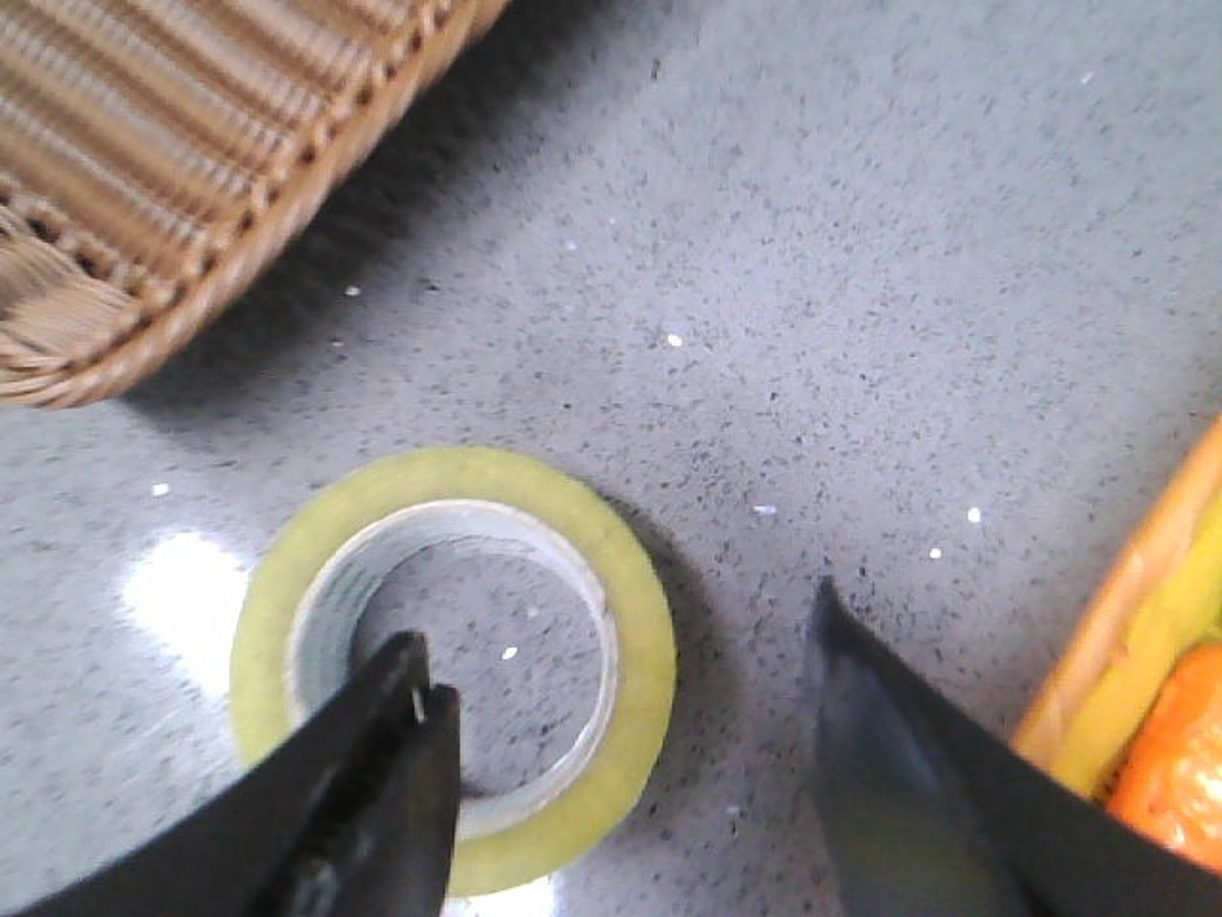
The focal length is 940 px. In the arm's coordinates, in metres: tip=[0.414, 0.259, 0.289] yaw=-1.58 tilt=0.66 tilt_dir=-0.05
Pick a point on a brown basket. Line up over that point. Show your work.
Brown basket: pixel (180, 132)
Where the gripper would land: (611, 710)
Offset right in the picture ≈ -0.133 m
Offset up in the picture ≈ 0.179 m
Picture right, in the arm's axes = (cos(yaw), sin(yaw)) = (cos(-1.58), sin(-1.58)) = (-0.009, -1.000)
Picture up, in the arm's axes = (-sin(yaw), cos(yaw)) = (1.000, -0.009)
Move = offset right × picture right + offset up × picture up = -0.133 × (-0.009, -1.000) + 0.179 × (1.000, -0.009) = (0.180, 0.131) m
Target = tip + move = (0.414, 0.259) + (0.180, 0.131) = (0.594, 0.390) m
Distance to move = √(0.180² + 0.131²) = 0.223 m
Lined up before moving (within 0.02 m)? 0.223 ≥ 0.02, so no
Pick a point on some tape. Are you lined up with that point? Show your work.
Tape: pixel (426, 497)
Where the gripper would land: (611, 710)
Offset right in the picture ≈ -0.046 m
Offset up in the picture ≈ 0.054 m
Picture right, in the arm's axes = (cos(yaw), sin(yaw)) = (cos(-1.58), sin(-1.58)) = (-0.009, -1.000)
Picture up, in the arm's axes = (-sin(yaw), cos(yaw)) = (1.000, -0.009)
Move = offset right × picture right + offset up × picture up = -0.046 × (-0.009, -1.000) + 0.054 × (1.000, -0.009) = (0.054, 0.046) m
Target = tip + move = (0.414, 0.259) + (0.054, 0.046) = (0.468, 0.305) m
Distance to move = √(0.054² + 0.046²) = 0.071 m
Lined up (within 0.02 m)? 0.071 ≥ 0.02, so no
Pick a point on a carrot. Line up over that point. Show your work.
Carrot: pixel (1169, 788)
Where the gripper would land: (611, 710)
Offset right in the picture ≈ 0.141 m
Offset up in the picture ≈ -0.021 m
Picture right, in the arm's axes = (cos(yaw), sin(yaw)) = (cos(-1.58), sin(-1.58)) = (-0.009, -1.000)
Picture up, in the arm's axes = (-sin(yaw), cos(yaw)) = (1.000, -0.009)
Move = offset right × picture right + offset up × picture up = 0.141 × (-0.009, -1.000) + (-0.021) × (1.000, -0.009) = (-0.022, -0.141) m
Target = tip + move = (0.414, 0.259) + (-0.022, -0.141) = (0.392, 0.118) m
Distance to move = √((-0.022)² + (-0.141)²) = 0.143 m
Lined up before moving (within 0.02 m)? 0.143 ≥ 0.02, so no
